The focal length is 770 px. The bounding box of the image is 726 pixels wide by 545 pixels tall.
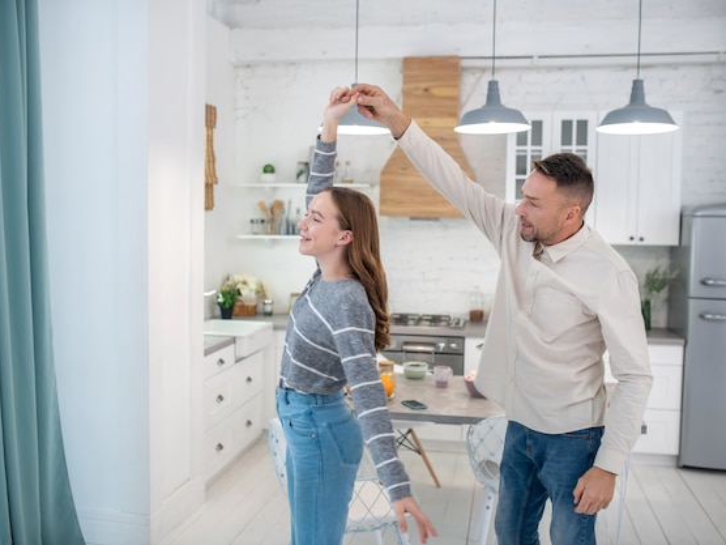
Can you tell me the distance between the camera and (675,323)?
5629 millimetres

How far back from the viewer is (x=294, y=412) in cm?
216

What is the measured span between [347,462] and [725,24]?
4809mm

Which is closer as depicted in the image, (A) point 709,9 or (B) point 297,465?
(B) point 297,465

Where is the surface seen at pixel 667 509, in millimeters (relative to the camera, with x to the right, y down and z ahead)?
(1803, 1398, 4609)

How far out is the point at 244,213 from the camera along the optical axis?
6.39m

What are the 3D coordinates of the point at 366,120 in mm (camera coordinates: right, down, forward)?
(17, -786, 4016)

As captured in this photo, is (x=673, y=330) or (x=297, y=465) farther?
(x=673, y=330)

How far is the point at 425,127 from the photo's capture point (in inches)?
226

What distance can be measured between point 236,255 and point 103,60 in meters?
2.97

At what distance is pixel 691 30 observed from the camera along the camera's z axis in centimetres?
556

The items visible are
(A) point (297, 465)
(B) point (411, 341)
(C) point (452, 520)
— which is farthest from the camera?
(B) point (411, 341)

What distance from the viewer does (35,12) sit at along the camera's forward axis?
128 inches

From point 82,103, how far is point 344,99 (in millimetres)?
1890

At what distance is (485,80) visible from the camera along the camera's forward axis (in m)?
6.00

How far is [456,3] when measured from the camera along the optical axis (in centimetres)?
600

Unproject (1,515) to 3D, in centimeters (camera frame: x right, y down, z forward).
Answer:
(-145, 98, 309)

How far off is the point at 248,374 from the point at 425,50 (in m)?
2.75

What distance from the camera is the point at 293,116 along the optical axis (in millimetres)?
6300

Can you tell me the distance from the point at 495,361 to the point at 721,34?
4.16 meters

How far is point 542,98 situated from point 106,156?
11.7 feet

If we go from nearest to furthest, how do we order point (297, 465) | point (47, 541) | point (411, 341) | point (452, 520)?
point (297, 465) → point (47, 541) → point (452, 520) → point (411, 341)

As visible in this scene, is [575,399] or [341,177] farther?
[341,177]
